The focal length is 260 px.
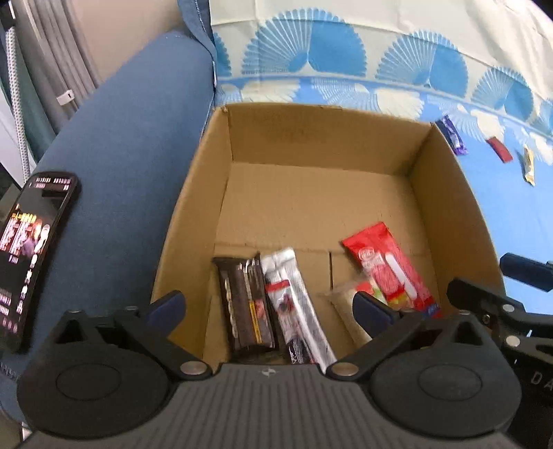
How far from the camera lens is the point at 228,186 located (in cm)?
32.7

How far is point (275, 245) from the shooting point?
0.285m

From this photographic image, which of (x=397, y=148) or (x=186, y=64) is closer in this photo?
(x=397, y=148)

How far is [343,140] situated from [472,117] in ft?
1.580

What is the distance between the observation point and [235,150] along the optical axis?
13.06 inches

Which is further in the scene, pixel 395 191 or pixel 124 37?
pixel 124 37

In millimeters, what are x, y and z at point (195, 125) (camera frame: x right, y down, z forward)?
(-111, -154, 343)

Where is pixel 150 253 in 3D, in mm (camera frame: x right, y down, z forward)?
(-111, 21, 218)

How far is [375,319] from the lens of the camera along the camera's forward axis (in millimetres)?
106

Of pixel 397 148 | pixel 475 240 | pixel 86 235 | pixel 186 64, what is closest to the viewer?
pixel 86 235

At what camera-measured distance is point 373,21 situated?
0.366 m

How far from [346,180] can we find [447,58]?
463mm

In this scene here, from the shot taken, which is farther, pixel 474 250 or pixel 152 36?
pixel 152 36

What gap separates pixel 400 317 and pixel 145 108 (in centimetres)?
32.4

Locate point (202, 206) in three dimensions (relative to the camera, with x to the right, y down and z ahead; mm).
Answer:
(-67, -24, 244)

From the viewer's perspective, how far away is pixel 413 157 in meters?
0.304

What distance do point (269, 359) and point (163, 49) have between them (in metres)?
0.512

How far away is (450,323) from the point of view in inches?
2.94

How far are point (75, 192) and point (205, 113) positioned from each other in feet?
0.923

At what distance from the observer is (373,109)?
0.464 metres

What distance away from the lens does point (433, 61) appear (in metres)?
0.407

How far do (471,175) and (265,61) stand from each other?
469mm

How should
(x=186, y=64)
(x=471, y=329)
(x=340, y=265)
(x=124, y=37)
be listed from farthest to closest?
(x=124, y=37)
(x=186, y=64)
(x=340, y=265)
(x=471, y=329)
